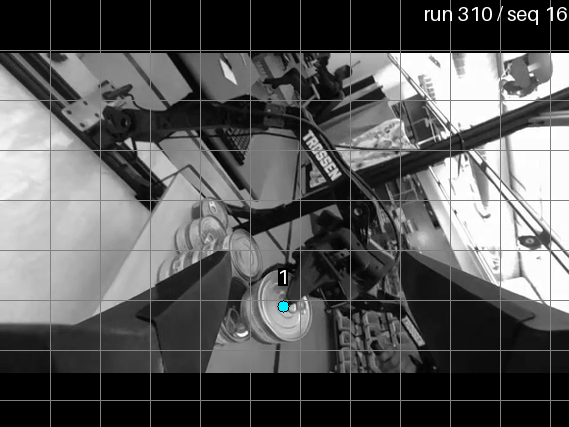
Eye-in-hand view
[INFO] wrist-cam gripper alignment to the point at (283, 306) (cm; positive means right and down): [-2, +18]
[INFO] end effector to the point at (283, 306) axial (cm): 21
